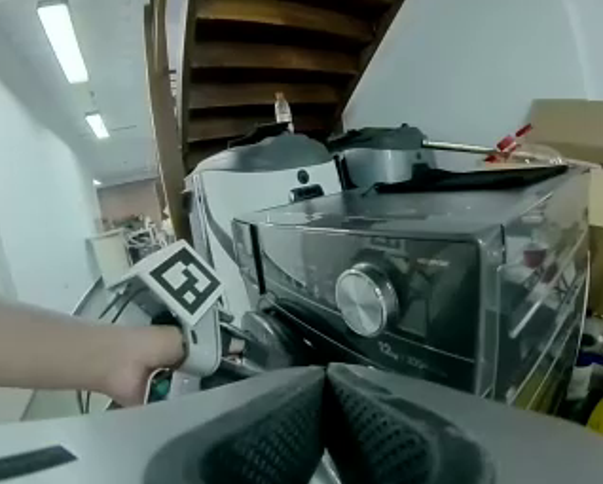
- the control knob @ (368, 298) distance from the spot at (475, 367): 0.1 metres
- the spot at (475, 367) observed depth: 0.2 metres
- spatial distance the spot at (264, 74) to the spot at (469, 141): 1.3 metres
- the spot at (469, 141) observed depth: 1.4 metres
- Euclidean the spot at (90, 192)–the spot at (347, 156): 4.1 metres
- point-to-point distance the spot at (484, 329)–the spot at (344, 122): 2.2 metres
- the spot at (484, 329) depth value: 0.2 metres
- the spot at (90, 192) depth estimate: 3.8 metres
